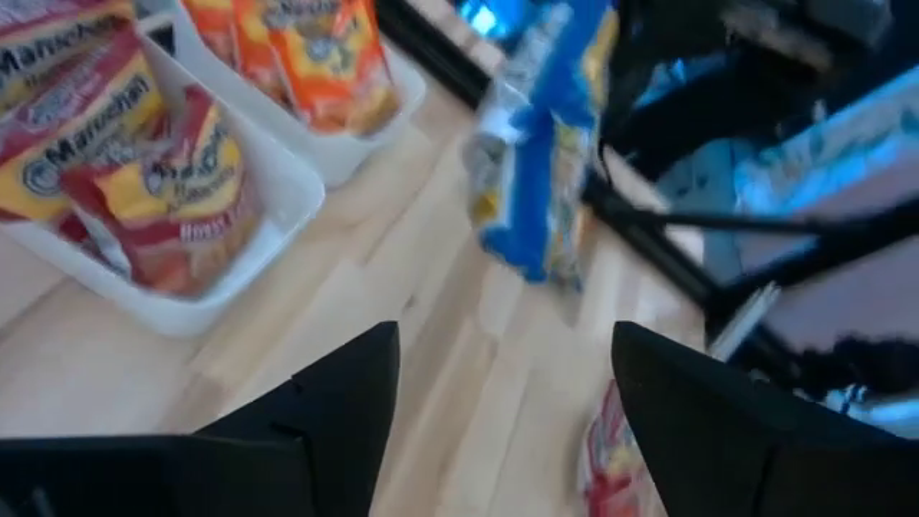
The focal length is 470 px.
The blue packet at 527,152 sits 9.1 cm from the gripper's fingertips.
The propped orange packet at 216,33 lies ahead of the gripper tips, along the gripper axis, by 31.1 cm.
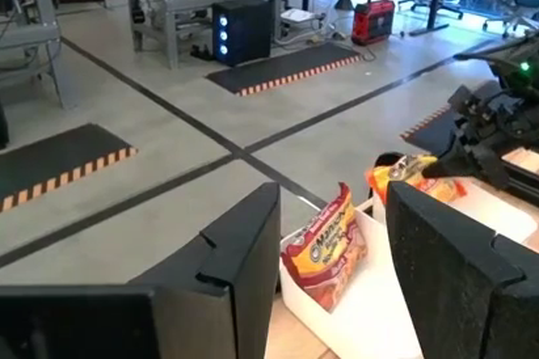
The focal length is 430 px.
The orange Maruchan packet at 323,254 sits 40.4 cm from the gripper's fingertips.
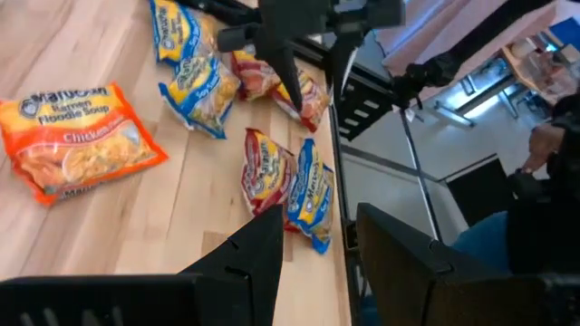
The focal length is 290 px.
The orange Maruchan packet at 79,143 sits 32.3 cm from the gripper's fingertips.
